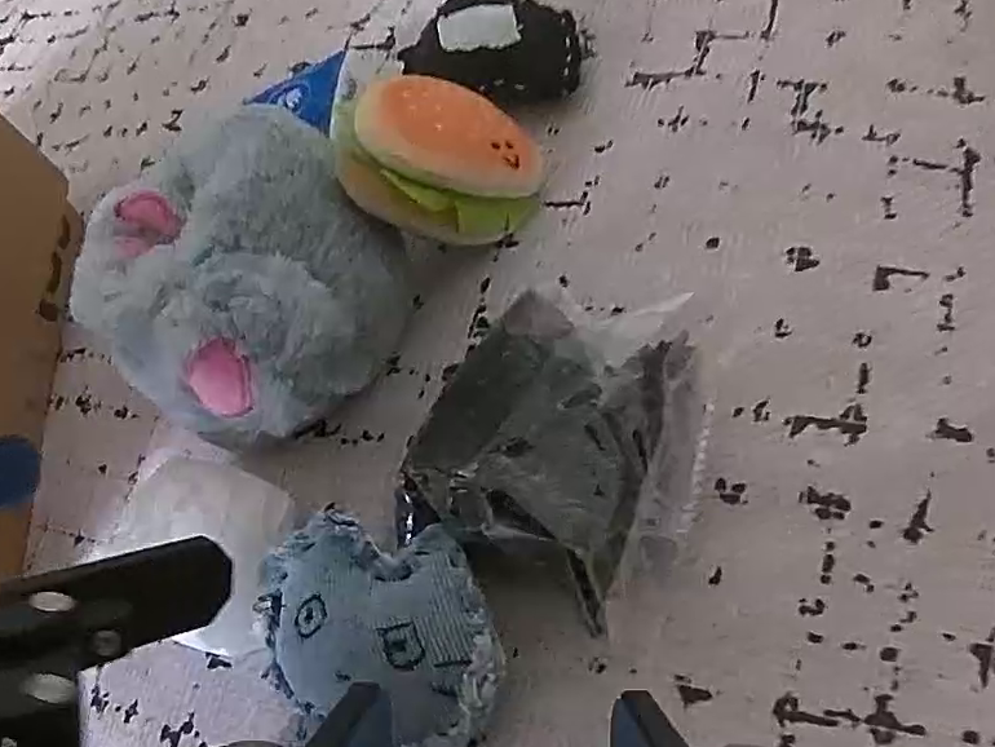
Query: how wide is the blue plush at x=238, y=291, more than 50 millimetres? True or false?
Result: True
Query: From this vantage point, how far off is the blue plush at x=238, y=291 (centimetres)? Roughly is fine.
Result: 21
